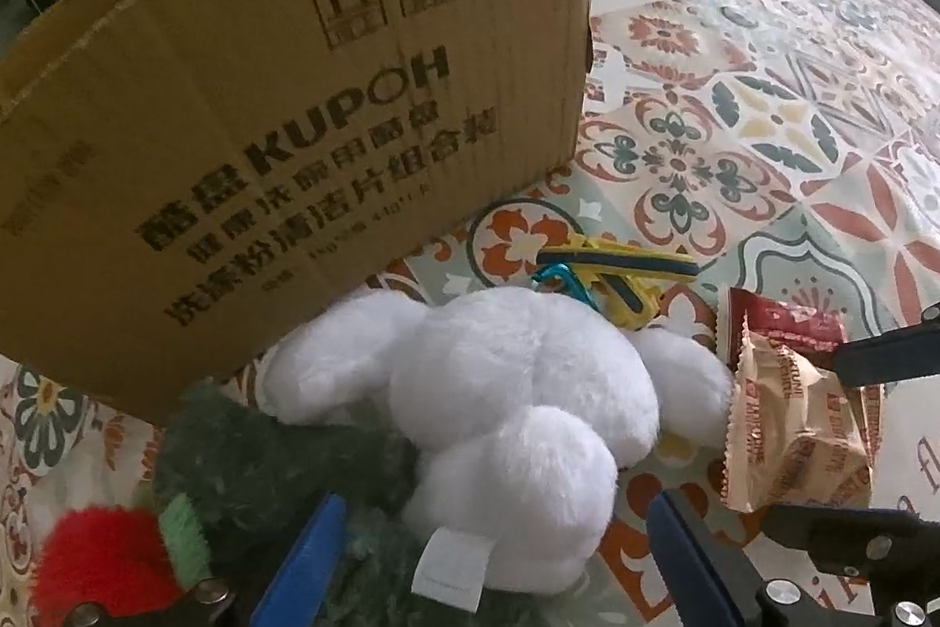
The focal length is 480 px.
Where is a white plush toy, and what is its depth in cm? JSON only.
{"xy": [522, 396], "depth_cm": 11.7}
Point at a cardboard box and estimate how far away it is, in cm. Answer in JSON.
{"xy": [338, 59], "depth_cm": 10.2}
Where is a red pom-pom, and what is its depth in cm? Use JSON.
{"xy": [107, 556], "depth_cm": 10.8}
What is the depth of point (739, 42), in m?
0.253
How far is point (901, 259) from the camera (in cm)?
18.9
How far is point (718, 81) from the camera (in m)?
0.237
